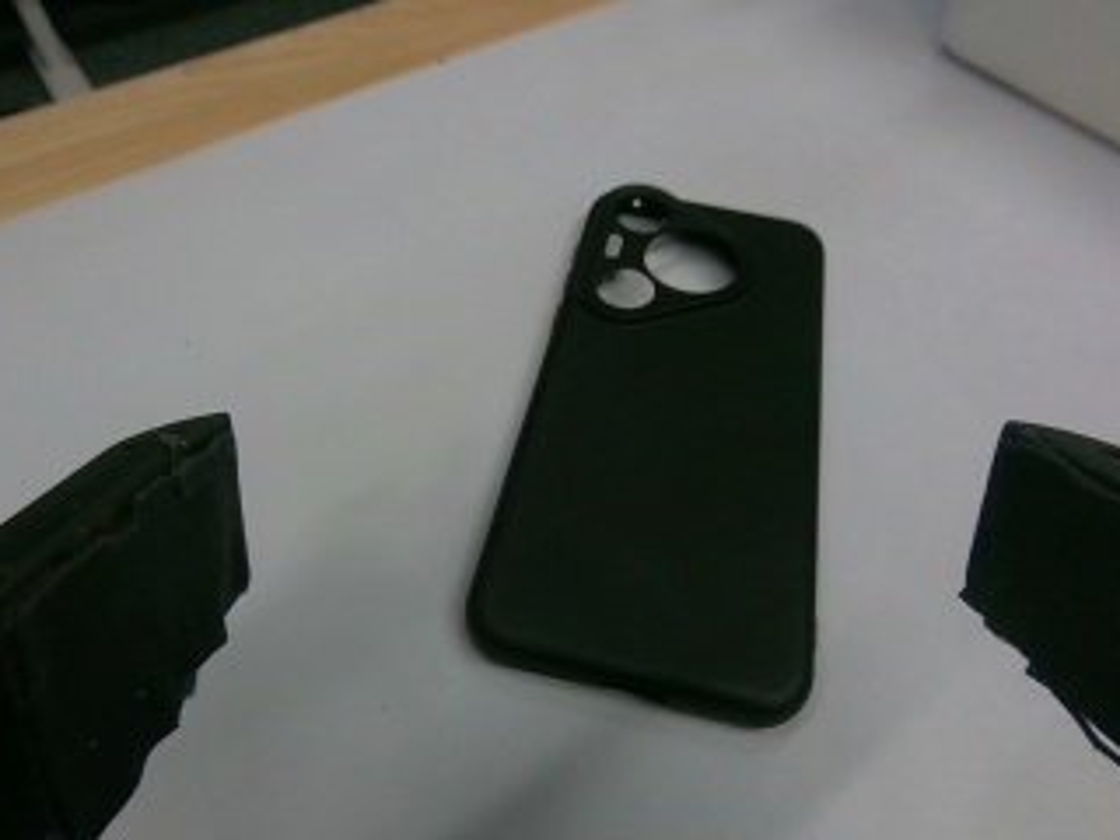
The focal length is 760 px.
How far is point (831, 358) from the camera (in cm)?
22.8
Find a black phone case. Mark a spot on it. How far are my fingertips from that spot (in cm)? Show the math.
Where the fingertips would meet: at (600, 471), depth ≈ 11.4 cm
Black phone case: at (642, 593), depth ≈ 17.1 cm
Forward = object depth − fingertip depth = 17.1 − 11.4 = 5.7 cm
Right of the fingertips ≈ 1.4 cm
Down from the fingertips ≈ 3.1 cm
Straight-line distance = √(forward² + right² + down²) = √(5.7² + 1.4² + 3.1²) = 6.6 cm
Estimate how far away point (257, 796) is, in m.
0.153
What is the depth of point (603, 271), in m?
0.229
